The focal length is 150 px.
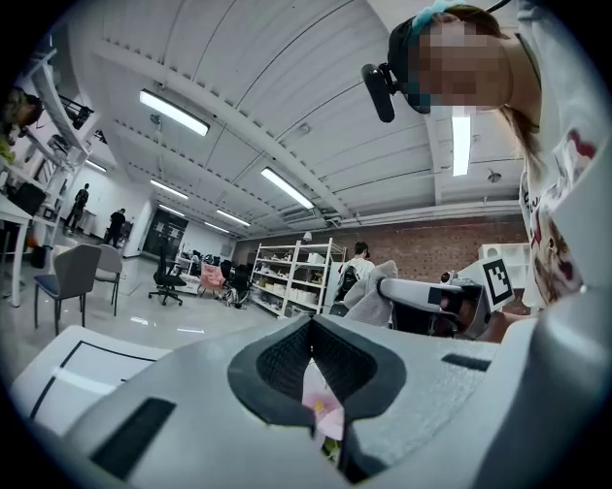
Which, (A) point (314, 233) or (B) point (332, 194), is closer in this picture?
(B) point (332, 194)

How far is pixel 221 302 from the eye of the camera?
11.136ft

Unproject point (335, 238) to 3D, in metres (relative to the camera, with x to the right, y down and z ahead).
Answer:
(0.771, -0.165, 3.767)

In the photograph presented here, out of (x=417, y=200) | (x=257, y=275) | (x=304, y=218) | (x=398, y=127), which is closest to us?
(x=398, y=127)

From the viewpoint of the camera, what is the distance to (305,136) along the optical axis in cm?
180.8

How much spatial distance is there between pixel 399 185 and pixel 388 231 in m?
1.007

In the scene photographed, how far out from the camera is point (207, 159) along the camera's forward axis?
100.63 inches

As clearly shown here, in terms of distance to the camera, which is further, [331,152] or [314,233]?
[314,233]

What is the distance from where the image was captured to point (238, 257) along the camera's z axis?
5578 millimetres

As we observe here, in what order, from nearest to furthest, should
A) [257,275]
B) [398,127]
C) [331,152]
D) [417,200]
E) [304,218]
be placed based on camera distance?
[398,127] < [331,152] < [417,200] < [304,218] < [257,275]

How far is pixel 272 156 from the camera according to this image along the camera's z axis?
2321mm

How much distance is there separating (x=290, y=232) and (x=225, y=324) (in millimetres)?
3416

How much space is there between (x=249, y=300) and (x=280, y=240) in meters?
2.299

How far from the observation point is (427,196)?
2210 mm

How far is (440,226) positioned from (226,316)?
14.759 feet

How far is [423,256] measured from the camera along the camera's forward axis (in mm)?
2274

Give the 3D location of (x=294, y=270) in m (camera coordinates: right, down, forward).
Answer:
(-0.283, 0.653, 3.677)

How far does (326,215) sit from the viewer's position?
143.42 inches

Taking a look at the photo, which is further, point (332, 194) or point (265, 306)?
point (265, 306)

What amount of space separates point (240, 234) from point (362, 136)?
17.682 feet

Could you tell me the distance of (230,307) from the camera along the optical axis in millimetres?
3257

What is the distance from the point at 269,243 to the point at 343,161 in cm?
411.4

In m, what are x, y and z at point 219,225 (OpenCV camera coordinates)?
(-3.408, -0.736, 5.262)
